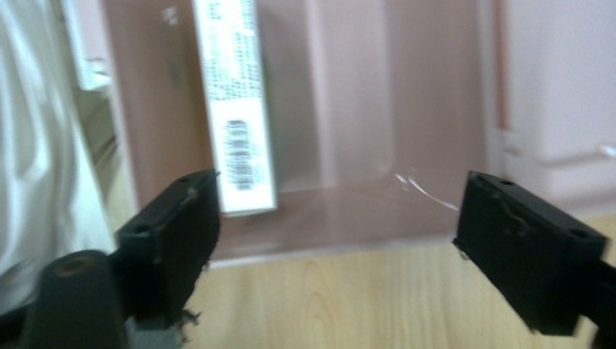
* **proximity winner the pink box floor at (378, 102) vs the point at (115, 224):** the pink box floor at (378, 102)
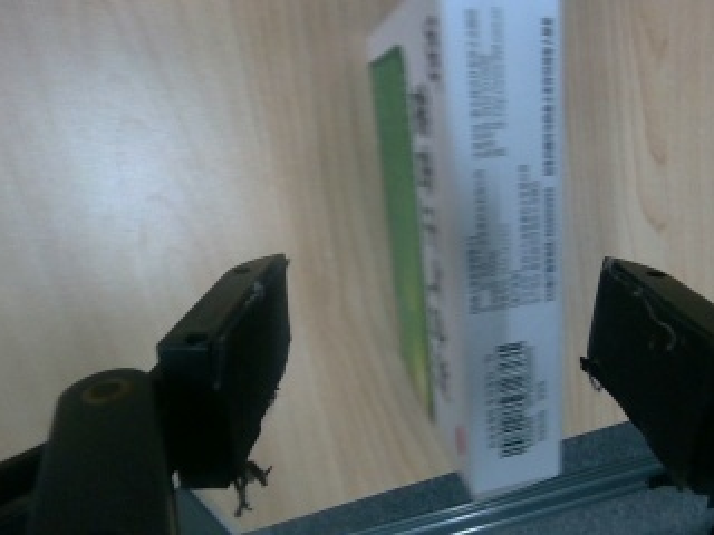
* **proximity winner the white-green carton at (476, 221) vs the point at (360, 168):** the white-green carton at (476, 221)
